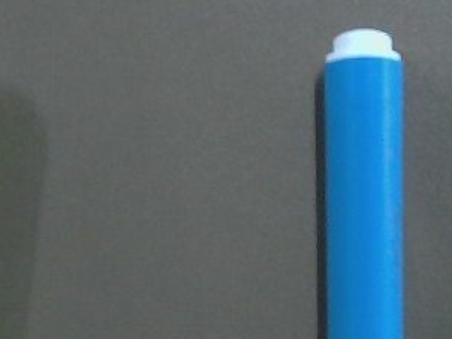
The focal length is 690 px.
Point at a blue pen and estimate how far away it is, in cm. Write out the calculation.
Location: (362, 72)
Edges: (327, 290), (401, 290)
Span in the image = 401 - 327 = 74 px
True span ≈ 1.5 cm
Distance = focal length × true span / span in the image = 690 × 1.5 / 74 = 14.0 cm
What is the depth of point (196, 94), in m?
0.149
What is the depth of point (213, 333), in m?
0.150
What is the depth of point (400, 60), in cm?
13.9
